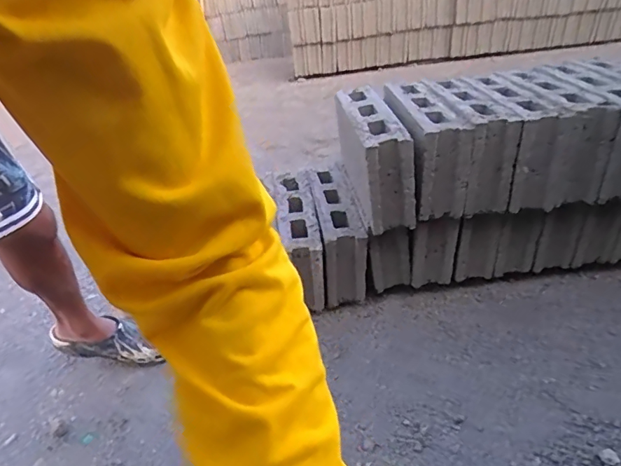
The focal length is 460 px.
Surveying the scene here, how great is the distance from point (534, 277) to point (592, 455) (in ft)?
1.679

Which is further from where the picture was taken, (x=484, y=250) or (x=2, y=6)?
(x=484, y=250)

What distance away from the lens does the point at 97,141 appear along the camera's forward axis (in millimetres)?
178

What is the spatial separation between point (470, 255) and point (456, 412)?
406 millimetres

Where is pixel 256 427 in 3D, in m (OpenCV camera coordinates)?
(-0.024, 0.085, 0.199)

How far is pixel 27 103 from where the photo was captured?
0.585 feet

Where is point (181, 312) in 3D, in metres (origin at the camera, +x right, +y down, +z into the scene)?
(-0.062, 0.038, 0.222)

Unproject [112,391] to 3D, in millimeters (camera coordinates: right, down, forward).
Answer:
(-439, 351, 1003)

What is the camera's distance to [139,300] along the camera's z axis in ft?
0.732

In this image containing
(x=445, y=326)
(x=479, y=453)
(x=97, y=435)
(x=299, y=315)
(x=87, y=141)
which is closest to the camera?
(x=87, y=141)

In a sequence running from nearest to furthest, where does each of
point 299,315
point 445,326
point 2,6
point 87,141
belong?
point 2,6 < point 87,141 < point 299,315 < point 445,326

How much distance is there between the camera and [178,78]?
18.1 centimetres

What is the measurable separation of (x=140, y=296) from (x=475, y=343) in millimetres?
962

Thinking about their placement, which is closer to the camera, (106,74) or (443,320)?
(106,74)

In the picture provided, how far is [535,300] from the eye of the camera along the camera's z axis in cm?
113.9

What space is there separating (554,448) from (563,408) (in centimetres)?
9.5

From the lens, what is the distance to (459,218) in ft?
3.465

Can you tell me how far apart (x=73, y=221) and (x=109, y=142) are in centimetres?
6.4

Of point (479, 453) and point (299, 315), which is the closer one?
point (299, 315)

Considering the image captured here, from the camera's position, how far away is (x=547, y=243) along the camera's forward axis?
1.134 metres

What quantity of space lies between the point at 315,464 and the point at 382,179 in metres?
0.802

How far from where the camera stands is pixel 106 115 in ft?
0.571

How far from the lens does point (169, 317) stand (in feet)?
0.737
